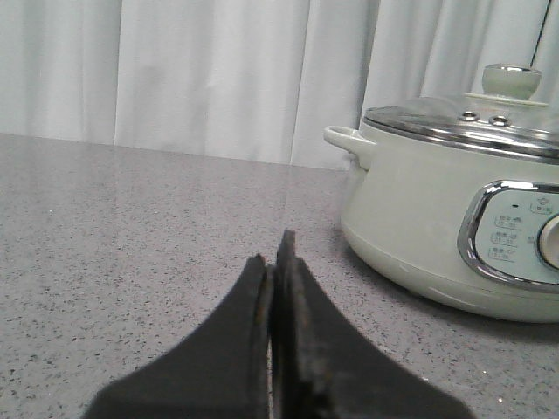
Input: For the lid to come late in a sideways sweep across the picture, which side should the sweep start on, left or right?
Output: left
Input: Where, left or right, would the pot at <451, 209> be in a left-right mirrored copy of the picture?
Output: left
